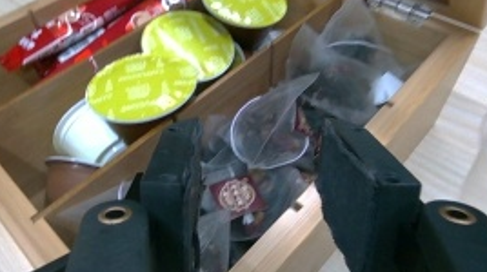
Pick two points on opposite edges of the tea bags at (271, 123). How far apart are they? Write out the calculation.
True size ≈ 3.9 cm
Endpoints: (265, 169), (276, 86)
Size in pixels = √((276 − 265)² + (169 − 86)²) = 84 px
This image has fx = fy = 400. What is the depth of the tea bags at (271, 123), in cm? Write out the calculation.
Depth = focal length × true size / size in pixels = 400 × 3.9 / 84 = 18.6 cm
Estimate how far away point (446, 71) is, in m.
0.191
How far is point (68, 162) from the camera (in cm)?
18.6
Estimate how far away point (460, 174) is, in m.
0.238
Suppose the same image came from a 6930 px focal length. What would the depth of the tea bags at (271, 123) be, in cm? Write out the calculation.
Depth = focal length × true size / size in pixels = 6930 × 3.9 / 84 = 321.8 cm
